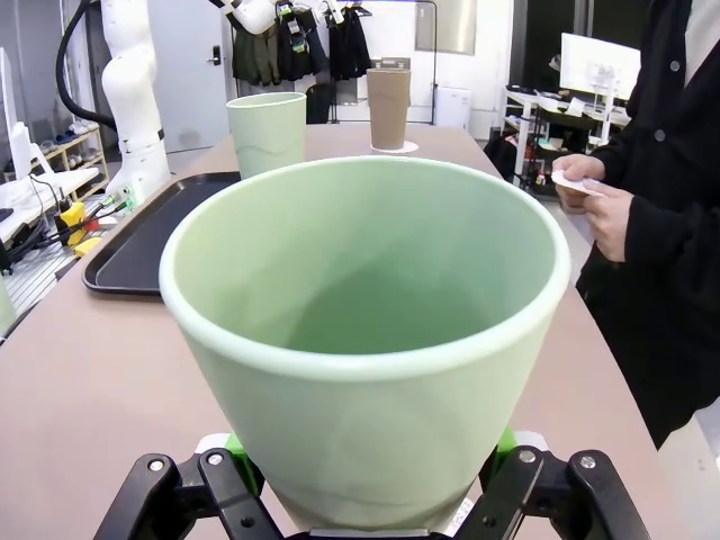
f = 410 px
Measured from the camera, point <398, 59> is 361 centimetres away.
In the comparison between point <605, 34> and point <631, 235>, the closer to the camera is point <631, 235>.
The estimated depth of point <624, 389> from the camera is 27 centimetres.
